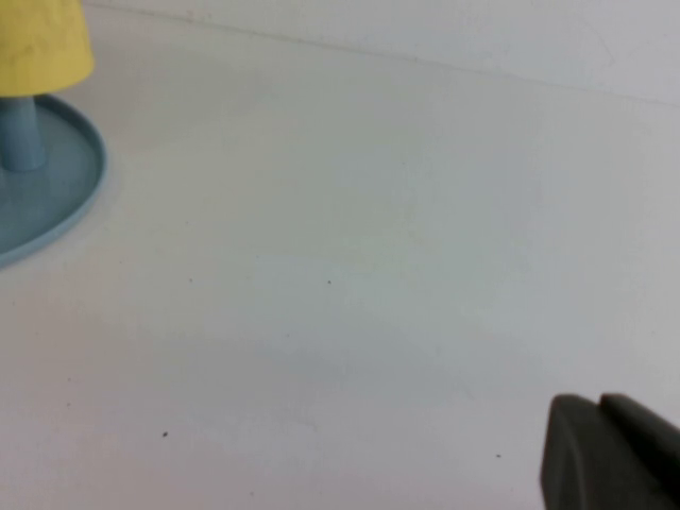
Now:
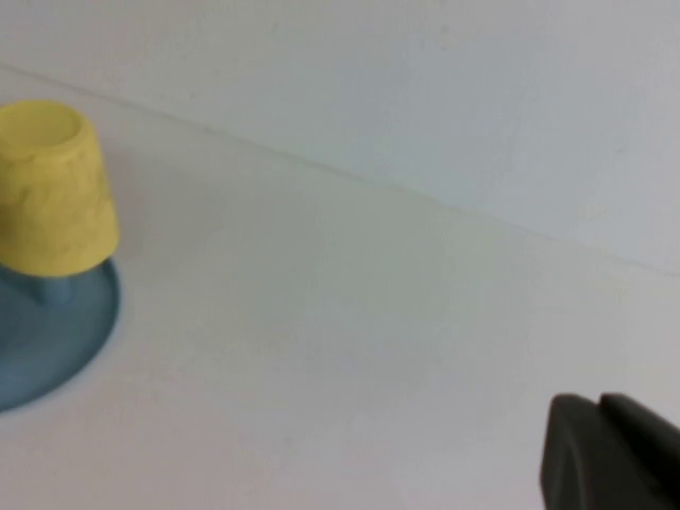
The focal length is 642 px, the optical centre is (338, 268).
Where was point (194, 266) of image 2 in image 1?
[191, 134]
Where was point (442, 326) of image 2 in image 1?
[486, 171]
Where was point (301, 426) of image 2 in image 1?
[344, 265]
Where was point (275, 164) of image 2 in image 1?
[267, 50]
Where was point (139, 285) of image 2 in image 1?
[129, 152]
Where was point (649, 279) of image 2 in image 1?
out of view
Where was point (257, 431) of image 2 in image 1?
[293, 273]
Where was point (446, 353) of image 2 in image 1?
[497, 193]
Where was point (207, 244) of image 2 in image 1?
[202, 116]
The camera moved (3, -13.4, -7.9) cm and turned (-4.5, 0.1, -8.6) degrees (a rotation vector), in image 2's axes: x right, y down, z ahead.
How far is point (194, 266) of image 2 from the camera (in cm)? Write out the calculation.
Match in image 1: (191, 134)
Lens distortion: small
Corrected for the turn = (191, 134) rotated by (4.5, -0.1, 8.6) degrees = (213, 59)
Parallax in y = 59 - 266 = -207 px
Pixels from centre = 59 - 268 = -209 px
Depth = (focal length * move down - pixels from centre * move ahead) / parallax = (642 * (-13.4) - (-209) * (-7.9)) / (-207) = (-8602.8 - 1651.1) / (-207) = -10253.9 / (-207) = 49.5 cm
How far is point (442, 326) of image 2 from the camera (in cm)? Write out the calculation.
Match in image 1: (486, 171)
Lens distortion: small
Corrected for the turn = (486, 171) rotated by (4.5, -0.1, 8.6) degrees = (504, 143)
Parallax in y = 143 - 326 = -183 px
Pixels from centre = 143 - 268 = -125 px
Depth = (focal length * move down - pixels from centre * move ahead) / parallax = (642 * (-13.4) - (-125) * (-7.9)) / (-183) = (-8602.8 - 987.5) / (-183) = -9590.3 / (-183) = 52.4 cm
